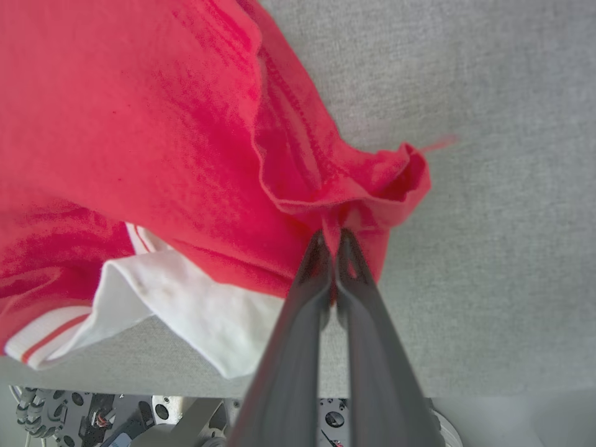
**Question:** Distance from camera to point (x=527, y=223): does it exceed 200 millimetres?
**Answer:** no

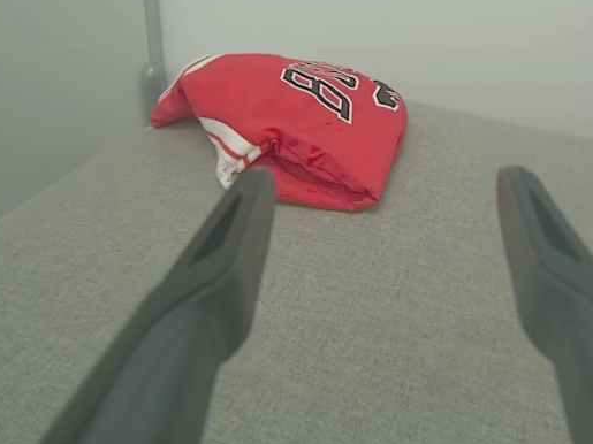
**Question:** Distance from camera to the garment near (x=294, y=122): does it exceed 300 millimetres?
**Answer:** yes

